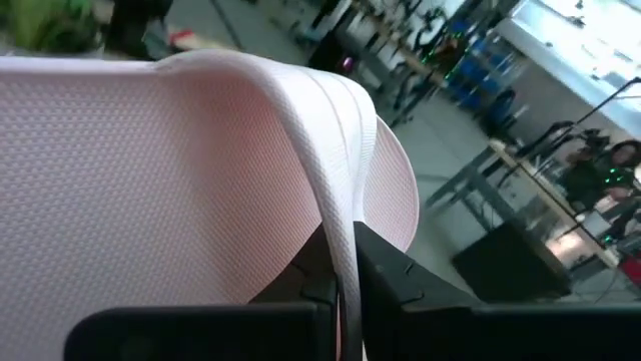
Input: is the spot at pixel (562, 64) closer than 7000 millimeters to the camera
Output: Yes.
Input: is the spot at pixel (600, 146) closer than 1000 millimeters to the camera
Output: No.
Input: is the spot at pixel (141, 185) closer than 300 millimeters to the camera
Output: Yes.
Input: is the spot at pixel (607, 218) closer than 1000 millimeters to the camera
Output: No.
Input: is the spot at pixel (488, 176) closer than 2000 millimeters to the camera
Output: No.
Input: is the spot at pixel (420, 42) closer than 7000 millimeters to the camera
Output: Yes.
